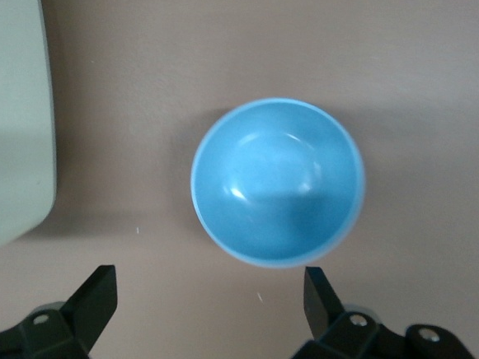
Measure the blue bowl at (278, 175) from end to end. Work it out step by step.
Physical size ≈ 13.9 cm
Opposite edges: (190, 182), (363, 182)
Size in the image = 363 - 190 = 173 px
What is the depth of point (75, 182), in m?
0.298
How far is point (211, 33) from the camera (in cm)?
27.9
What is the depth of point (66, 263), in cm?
31.0
